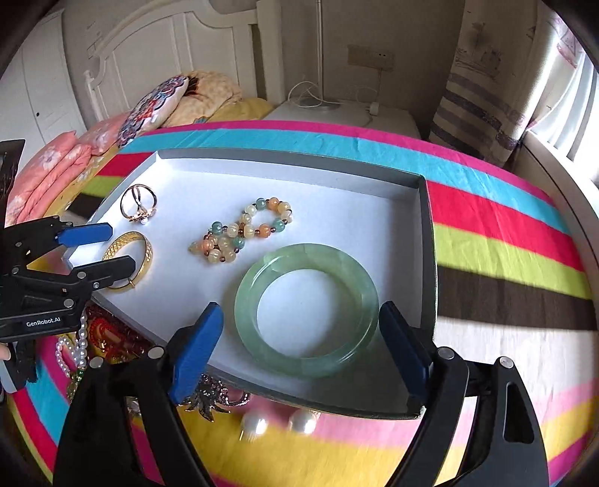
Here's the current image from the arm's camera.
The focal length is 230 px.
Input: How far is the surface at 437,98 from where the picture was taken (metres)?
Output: Close to 0.651 metres.
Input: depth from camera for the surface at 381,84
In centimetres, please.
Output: Close to 69.3 centimetres.
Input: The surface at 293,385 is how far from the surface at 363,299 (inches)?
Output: 2.3 inches or so.
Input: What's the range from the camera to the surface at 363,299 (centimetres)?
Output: Looks like 11.9 centimetres.
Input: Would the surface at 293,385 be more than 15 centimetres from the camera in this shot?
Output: no
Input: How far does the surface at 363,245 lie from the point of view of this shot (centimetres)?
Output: 15.6 centimetres from the camera.
